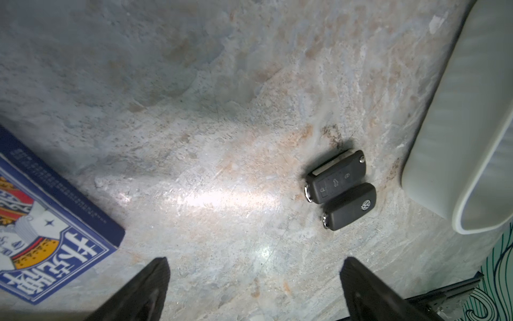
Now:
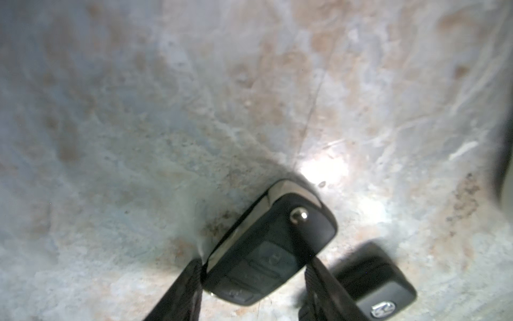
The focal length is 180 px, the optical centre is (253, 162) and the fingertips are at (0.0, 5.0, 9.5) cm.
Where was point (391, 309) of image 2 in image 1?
[368, 206]
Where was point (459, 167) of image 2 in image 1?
[397, 153]
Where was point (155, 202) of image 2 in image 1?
[317, 100]
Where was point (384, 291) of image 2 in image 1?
[369, 194]
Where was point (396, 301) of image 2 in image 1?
[371, 200]
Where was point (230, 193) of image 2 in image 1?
[342, 116]
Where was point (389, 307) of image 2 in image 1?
[368, 203]
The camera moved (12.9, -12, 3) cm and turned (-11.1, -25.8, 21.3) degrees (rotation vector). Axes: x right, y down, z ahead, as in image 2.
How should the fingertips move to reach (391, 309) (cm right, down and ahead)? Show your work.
Same point in image 1: (368, 206)
Lens distortion: small
Without the rotation = (368, 206) rotated by (11.1, 25.8, -21.3) degrees = (550, 93)
Parallax in y = 93 - 309 = -216 px
Pixels from centre = 93 - 162 = -69 px
Depth = (focal length × move down - pixels from centre × move ahead) / parallax = (180 × (-12) - (-69) × 3) / (-216) = (-2160 - (-207)) / (-216) = -1953 / (-216) = 9.0 cm
Right of the camera ≈ 7.0 cm
Down from the camera ≈ 6.9 cm
From the fingertips = (right, down, depth) - fingertips = (7.0, 6.9, 9.0) - (0.0, 5.0, 9.5) = (7.0, 1.9, -0.5) cm
If I closed now, would that point be between the fingertips? no
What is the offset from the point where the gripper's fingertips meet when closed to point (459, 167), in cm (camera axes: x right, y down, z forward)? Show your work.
Same point in image 1: (397, 153)
Lens distortion: small
Without the rotation = (397, 153) rotated by (11.1, 25.8, -21.3) degrees = (617, -32)
Parallax in y = -32 - 167 = -199 px
Pixels from centre = -32 - 162 = -194 px
Depth = (focal length × move down - pixels from centre × move ahead) / parallax = (180 × (-12) - (-194) × 3) / (-199) = (-2160 - (-582)) / (-199) = -1578 / (-199) = 7.9 cm
Right of the camera = (x - centre x) × depth / focal length = (459 - 253) × 7.9 / 180 = 9.0 cm
Down from the camera = (y - centre y) × depth / focal length = (167 - 162) × 7.9 / 180 = 0.2 cm
From the fingertips = (right, down, depth) - fingertips = (9.0, 0.2, 7.9) - (0.0, 5.0, 9.5) = (9.0, -4.8, -1.6) cm
If I closed now, would that point be between the fingertips? no
